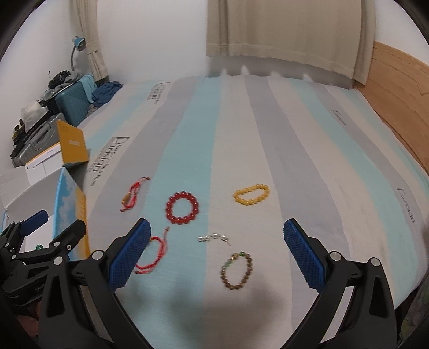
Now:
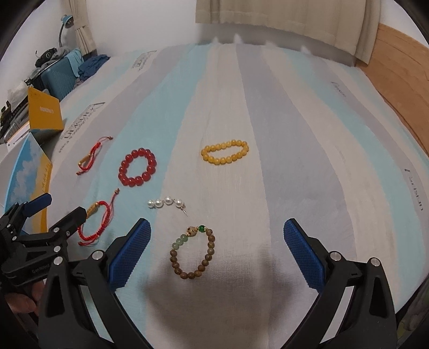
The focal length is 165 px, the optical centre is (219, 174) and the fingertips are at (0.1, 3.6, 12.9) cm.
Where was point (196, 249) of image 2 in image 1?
[239, 268]
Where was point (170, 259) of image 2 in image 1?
[221, 277]
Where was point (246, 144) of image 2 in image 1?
[267, 187]
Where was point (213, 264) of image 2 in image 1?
[252, 278]
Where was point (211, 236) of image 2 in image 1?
[249, 258]
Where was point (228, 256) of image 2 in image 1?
[262, 272]
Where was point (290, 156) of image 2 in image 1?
[301, 194]
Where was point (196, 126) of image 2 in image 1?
[225, 170]
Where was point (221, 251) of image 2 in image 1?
[258, 270]
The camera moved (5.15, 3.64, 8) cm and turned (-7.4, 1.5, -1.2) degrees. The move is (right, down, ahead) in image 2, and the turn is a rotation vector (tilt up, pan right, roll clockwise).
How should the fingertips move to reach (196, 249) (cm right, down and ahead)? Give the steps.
In image 1: (239, 268)
Lens distortion: too large to triangulate
Depth ≈ 18.1 cm
Right of the camera ≈ -2.7 cm
Down from the camera ≈ 8.9 cm
Offset = (right, down, depth) - fingertips = (-2.7, 8.9, 18.1) - (0.1, 3.6, 12.9) = (-2.8, 5.3, 5.2) cm
Between the fingers? no
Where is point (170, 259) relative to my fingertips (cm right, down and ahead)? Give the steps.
In image 1: (221, 277)
Lens distortion: too large to triangulate
Depth ≈ 16.9 cm
Right of the camera ≈ -5.7 cm
Down from the camera ≈ 9.9 cm
Offset = (right, down, depth) - fingertips = (-5.7, 9.9, 16.9) - (0.1, 3.6, 12.9) = (-5.8, 6.3, 4.0) cm
Between the fingers? no
